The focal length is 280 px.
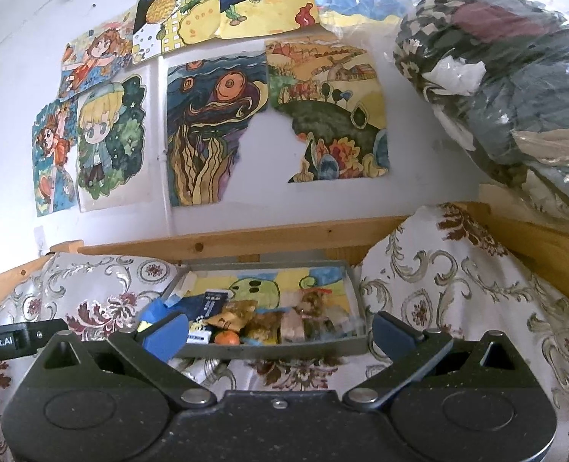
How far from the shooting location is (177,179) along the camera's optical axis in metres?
0.659

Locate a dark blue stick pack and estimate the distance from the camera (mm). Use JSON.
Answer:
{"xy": [211, 305], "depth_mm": 488}

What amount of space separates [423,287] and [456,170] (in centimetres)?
40.7

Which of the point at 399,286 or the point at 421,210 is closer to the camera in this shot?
the point at 399,286

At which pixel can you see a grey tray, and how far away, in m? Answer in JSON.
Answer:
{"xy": [277, 349], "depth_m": 0.365}

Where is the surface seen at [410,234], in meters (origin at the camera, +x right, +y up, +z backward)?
(0.224, -0.005, -0.474)

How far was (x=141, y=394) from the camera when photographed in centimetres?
5.0

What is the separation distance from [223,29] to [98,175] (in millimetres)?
518

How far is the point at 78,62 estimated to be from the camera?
615 mm

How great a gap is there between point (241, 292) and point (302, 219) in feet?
0.727

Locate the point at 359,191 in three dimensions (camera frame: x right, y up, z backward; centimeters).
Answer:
(17.3, 9.3, -64.5)

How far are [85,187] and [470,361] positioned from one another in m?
0.895

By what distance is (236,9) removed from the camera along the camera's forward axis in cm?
57.3

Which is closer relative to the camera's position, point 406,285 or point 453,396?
point 453,396

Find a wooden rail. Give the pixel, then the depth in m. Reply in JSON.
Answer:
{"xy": [277, 236], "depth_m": 0.604}

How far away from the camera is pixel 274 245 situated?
0.608 metres

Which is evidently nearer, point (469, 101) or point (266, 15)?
point (469, 101)

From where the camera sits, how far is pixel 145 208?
2.216 feet

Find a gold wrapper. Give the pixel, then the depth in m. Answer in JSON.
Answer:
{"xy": [233, 313], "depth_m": 0.452}

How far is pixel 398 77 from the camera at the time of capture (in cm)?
59.0

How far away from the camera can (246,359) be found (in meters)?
0.378
